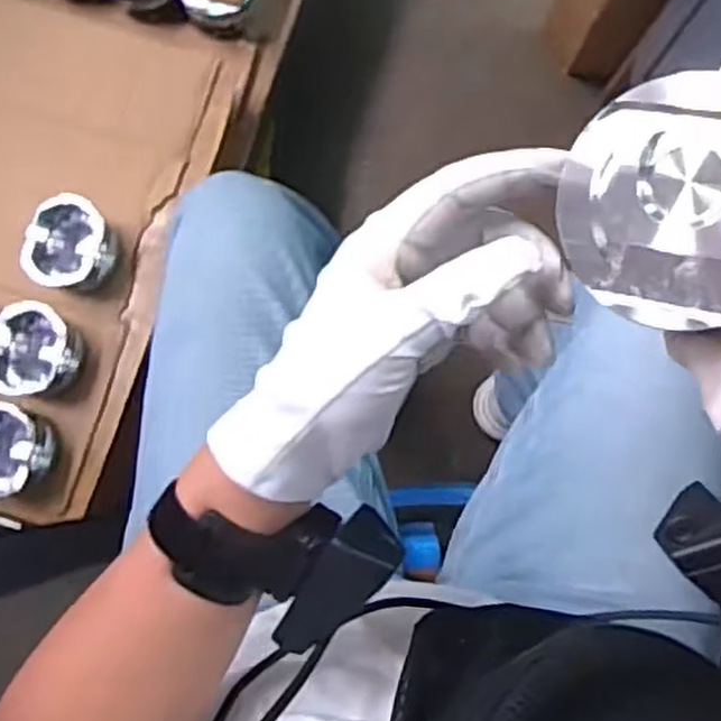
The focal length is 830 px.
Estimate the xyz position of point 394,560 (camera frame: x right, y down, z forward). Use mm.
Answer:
(15, 84, 355)

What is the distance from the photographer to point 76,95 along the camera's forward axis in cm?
92.9

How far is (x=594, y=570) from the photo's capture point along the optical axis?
0.516 m

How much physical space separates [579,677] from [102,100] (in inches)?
31.90

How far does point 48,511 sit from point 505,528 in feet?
1.568

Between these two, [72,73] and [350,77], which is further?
[350,77]

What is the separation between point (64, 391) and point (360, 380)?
2.006ft

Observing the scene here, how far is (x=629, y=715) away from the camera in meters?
0.343

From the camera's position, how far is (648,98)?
27.4cm

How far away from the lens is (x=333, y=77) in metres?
1.164

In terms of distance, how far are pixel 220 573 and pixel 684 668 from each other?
20.6 cm

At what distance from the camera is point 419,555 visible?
623 mm

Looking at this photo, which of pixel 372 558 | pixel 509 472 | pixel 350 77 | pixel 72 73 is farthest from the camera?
pixel 350 77

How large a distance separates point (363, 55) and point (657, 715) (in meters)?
1.023

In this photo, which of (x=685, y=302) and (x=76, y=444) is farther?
(x=76, y=444)

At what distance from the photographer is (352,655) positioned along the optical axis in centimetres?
44.3

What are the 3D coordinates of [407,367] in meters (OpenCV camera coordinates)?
(0.017, 0.002, 0.295)

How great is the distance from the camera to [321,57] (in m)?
1.164

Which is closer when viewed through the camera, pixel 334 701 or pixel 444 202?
pixel 444 202

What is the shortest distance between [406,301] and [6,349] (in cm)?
62.6

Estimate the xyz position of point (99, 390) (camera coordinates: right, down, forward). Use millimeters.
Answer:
(-260, 29, 845)

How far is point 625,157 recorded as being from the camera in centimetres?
28.0

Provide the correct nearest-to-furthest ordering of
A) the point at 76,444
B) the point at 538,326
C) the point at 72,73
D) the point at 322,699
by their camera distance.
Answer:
the point at 538,326 → the point at 322,699 → the point at 76,444 → the point at 72,73
